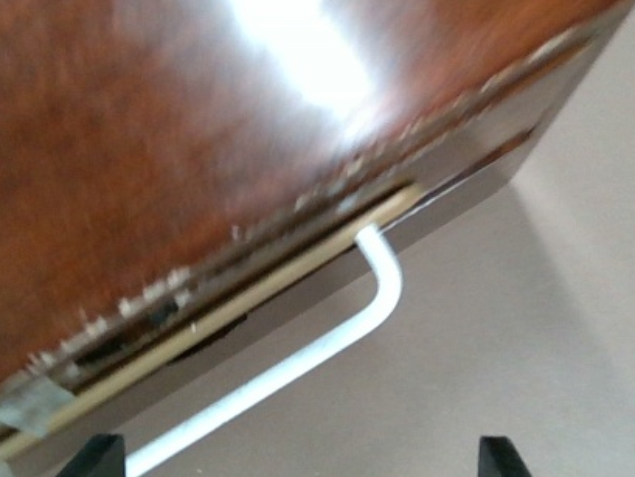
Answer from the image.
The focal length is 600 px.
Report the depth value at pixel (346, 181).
6.2 in, roughly.
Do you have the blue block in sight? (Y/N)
N
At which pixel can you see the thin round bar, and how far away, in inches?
(303, 365), 7.9 in
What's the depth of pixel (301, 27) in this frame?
Close to 6.3 in.
